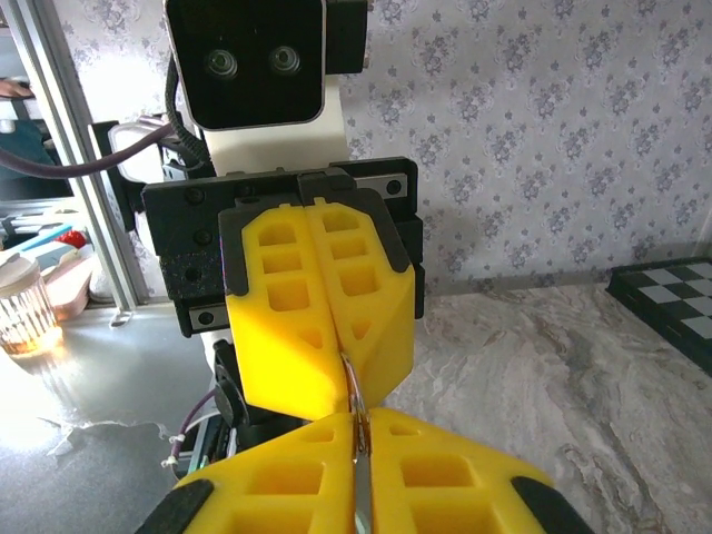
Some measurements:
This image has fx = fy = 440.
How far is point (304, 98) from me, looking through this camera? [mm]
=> Somewhere near 136mm.
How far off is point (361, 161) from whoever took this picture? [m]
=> Close to 0.170m.
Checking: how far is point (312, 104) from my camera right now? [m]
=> Looks like 0.138m.
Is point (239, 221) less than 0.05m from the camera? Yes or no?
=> No
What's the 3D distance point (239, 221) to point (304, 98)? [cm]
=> They're about 4.4cm apart.
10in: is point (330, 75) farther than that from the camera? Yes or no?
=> No
